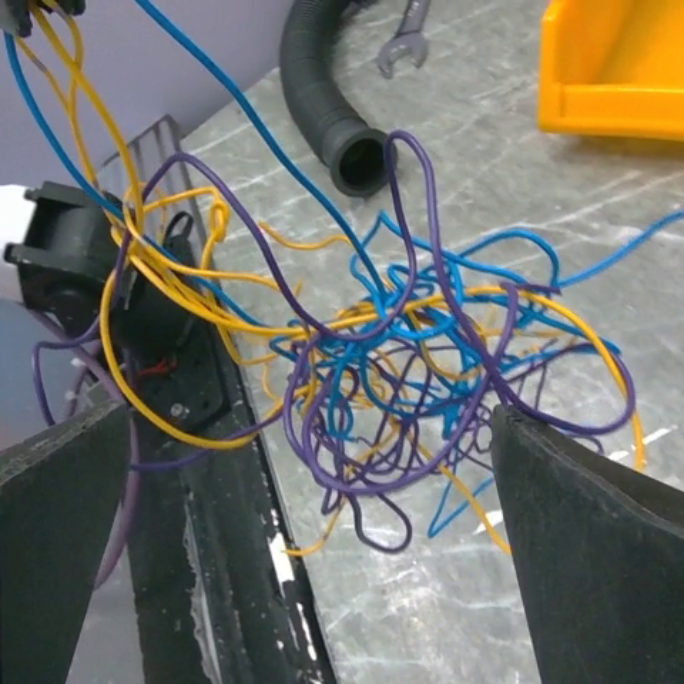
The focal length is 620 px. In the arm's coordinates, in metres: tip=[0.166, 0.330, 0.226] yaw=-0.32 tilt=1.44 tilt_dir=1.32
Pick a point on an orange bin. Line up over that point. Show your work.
Orange bin: at (661, 70)
Going straight down, the gripper lands at: (524, 574)
Offset right in the image ≈ 0.140 m
Offset up in the image ≈ 0.299 m
Image right, in the arm's axes = (cos(yaw), sin(yaw)) = (cos(-0.32), sin(-0.32)) = (0.949, -0.315)
Image up, in the arm's axes = (-sin(yaw), cos(yaw)) = (0.315, 0.949)
Move = offset right · image right + offset up · image up = 0.140 · (0.949, -0.315) + 0.299 · (0.315, 0.949) = (0.227, 0.240) m
New position = tip + move = (0.166, 0.330) + (0.227, 0.240) = (0.393, 0.570) m
Distance to move = √(0.227² + 0.240²) = 0.330 m
Lined up to begin with (within 0.02 m)? 0.330 ≥ 0.02, so no
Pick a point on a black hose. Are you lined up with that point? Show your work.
Black hose: at (344, 141)
Going straight down, the gripper lands at: (524, 574)
Offset right in the image ≈ -0.069 m
Offset up in the image ≈ 0.294 m
Image right, in the arm's axes = (cos(yaw), sin(yaw)) = (cos(-0.32), sin(-0.32)) = (0.949, -0.315)
Image up, in the arm's axes = (-sin(yaw), cos(yaw)) = (0.315, 0.949)
Move = offset right · image right + offset up · image up = -0.069 · (0.949, -0.315) + 0.294 · (0.315, 0.949) = (0.027, 0.301) m
New position = tip + move = (0.166, 0.330) + (0.027, 0.301) = (0.193, 0.631) m
Distance to move = √(0.027² + 0.301²) = 0.302 m
Lined up (within 0.02 m)? 0.302 ≥ 0.02, so no
